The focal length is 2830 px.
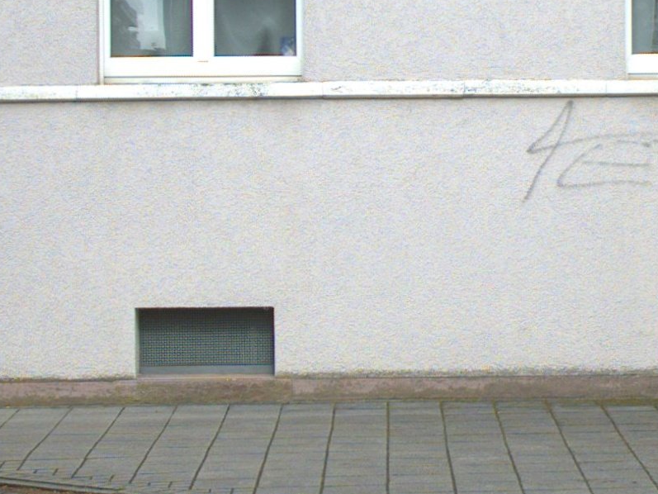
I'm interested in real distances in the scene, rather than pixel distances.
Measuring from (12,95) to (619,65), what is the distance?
3487 mm

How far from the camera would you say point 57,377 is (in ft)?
53.5

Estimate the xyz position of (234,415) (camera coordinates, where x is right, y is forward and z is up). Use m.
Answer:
(-0.52, 15.80, -0.93)

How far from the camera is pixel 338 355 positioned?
1629cm

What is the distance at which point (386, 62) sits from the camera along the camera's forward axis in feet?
53.2

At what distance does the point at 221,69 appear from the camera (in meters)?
16.4

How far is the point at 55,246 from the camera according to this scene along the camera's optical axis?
16.3 meters

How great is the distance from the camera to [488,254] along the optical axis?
1623 centimetres

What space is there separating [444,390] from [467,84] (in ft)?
5.72

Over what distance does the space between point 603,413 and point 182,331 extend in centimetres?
255

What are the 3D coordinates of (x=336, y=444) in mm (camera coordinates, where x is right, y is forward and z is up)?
(40, 14527, -1007)

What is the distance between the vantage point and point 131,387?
16.3 meters

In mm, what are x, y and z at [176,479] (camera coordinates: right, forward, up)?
(-720, 13378, -1088)

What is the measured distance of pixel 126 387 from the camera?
16269 millimetres

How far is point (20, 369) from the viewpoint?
1633 centimetres
